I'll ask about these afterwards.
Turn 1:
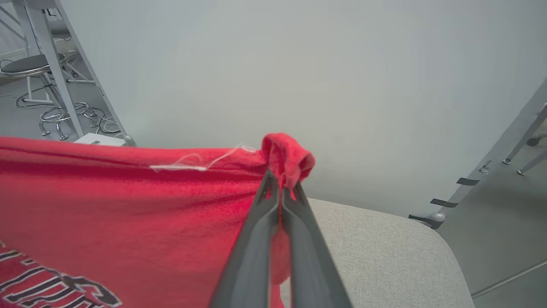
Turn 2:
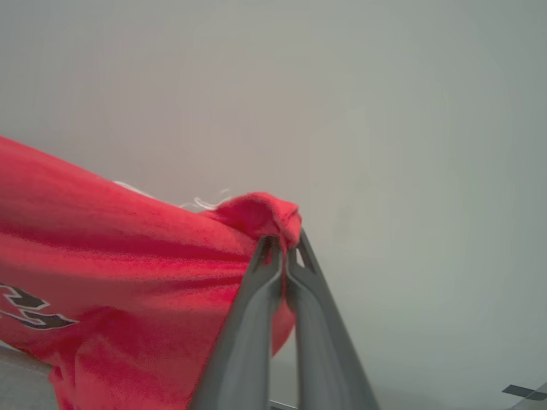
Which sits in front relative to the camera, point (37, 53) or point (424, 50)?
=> point (424, 50)
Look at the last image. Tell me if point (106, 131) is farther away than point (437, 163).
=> yes
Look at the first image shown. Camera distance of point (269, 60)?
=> Estimated at 49.3 centimeters.
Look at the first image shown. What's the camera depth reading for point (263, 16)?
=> 43.9 centimeters from the camera.
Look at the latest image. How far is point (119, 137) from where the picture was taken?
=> That's 26.8 centimeters.
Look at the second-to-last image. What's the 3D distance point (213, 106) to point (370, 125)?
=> I'd say 44.0 centimeters.
